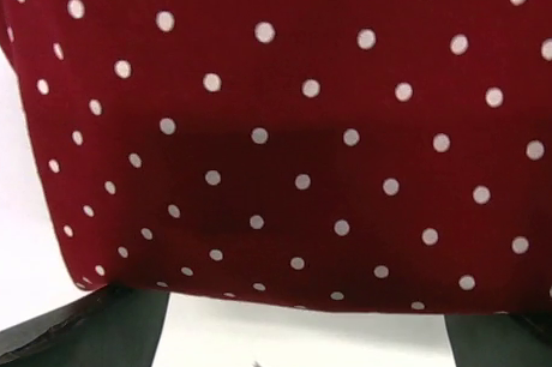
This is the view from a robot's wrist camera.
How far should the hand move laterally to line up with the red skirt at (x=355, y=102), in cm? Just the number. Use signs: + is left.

-1.2

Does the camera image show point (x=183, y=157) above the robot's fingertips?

yes

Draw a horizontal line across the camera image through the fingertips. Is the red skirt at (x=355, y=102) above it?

yes

